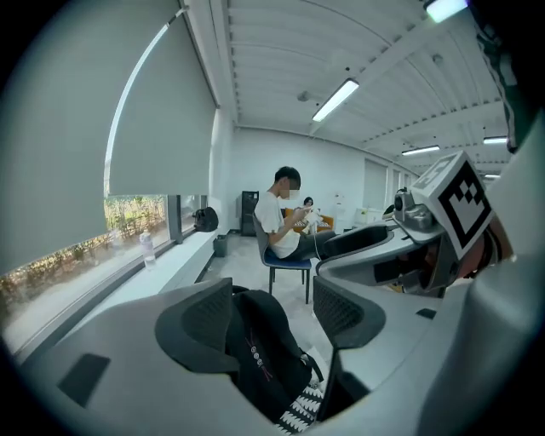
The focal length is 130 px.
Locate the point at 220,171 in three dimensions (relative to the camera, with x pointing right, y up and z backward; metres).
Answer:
(-1.005, 0.819, -2.296)

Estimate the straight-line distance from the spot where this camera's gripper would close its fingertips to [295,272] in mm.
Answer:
1865

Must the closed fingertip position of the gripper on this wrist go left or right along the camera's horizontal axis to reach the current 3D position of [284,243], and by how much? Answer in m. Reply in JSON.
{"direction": "right", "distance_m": 0.086}

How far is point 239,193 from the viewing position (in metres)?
3.488

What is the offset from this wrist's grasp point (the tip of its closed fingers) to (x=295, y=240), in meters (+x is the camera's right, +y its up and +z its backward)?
(0.186, -0.174, -0.973)

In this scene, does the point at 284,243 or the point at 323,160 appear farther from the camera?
the point at 323,160

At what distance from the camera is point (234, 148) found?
333.0 centimetres

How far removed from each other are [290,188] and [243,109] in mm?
3065

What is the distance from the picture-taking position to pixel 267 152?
3.477 meters

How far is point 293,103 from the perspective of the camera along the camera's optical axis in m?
2.388

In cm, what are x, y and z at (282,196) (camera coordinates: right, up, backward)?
(7.7, 15.7, -110.6)

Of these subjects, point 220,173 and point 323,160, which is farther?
point 323,160

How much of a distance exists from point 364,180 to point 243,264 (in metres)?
4.800

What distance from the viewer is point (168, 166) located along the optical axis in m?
0.980

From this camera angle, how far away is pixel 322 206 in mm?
3875

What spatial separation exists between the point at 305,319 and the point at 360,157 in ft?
16.983

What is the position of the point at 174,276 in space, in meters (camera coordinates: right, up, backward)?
(-0.765, -0.484, -0.797)

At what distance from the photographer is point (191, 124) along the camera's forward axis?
4.115 ft

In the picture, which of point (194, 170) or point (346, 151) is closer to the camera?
point (194, 170)

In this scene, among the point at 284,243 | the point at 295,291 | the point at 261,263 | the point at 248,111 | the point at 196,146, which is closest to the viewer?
the point at 284,243

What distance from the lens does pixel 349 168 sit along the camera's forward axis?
12.824 feet

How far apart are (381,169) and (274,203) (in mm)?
5776

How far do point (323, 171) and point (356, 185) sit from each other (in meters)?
1.411

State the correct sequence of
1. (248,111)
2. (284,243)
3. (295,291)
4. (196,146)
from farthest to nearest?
(248,111), (196,146), (295,291), (284,243)

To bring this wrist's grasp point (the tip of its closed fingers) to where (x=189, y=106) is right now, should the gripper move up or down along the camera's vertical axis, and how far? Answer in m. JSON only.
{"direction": "up", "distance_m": 1.347}

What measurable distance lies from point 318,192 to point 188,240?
3545 mm

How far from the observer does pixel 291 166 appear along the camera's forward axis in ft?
11.859
